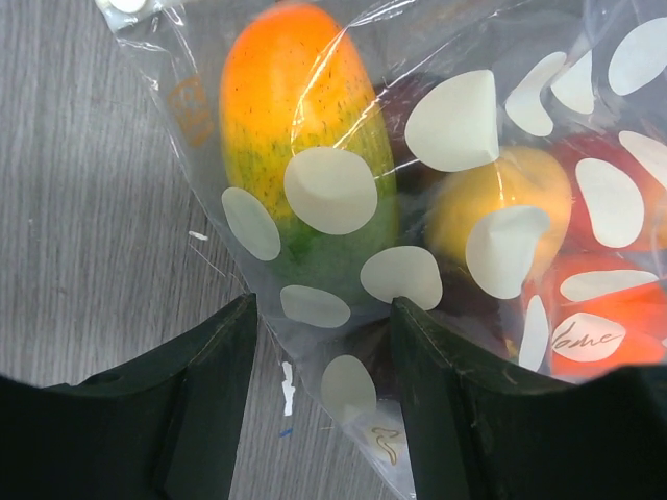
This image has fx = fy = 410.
| deeper of the surface at <220, 393> and the surface at <90, 315> | the surface at <90, 315> |
| deeper of the surface at <472, 224> and the surface at <190, 299> | the surface at <190, 299> |
| viewer distance to the surface at <350, 392> | 16 cm |
| depth of the surface at <93, 340> | 18 cm |
| the surface at <219, 41> distance to camera | 17 cm |
